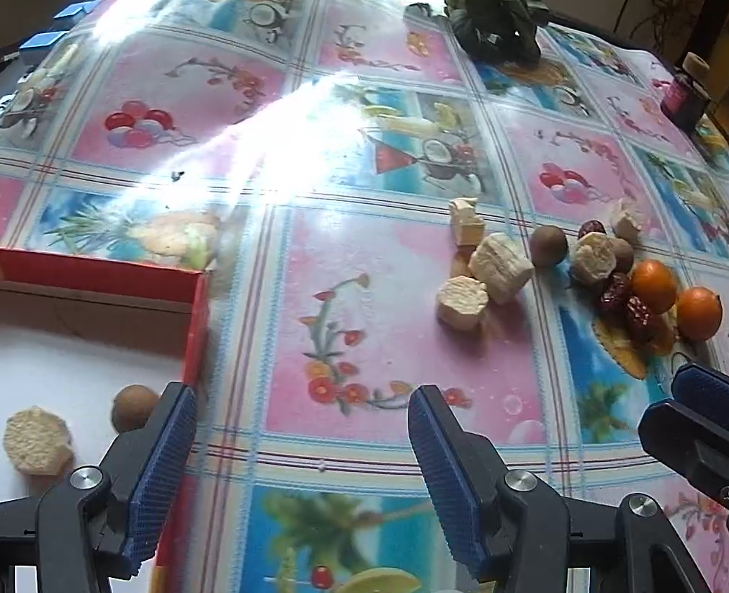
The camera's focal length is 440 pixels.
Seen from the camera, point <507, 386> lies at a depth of 8 inches.
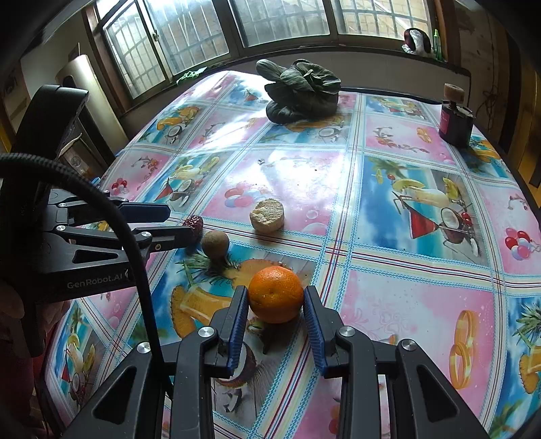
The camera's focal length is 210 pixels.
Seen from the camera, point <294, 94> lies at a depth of 11 inches.
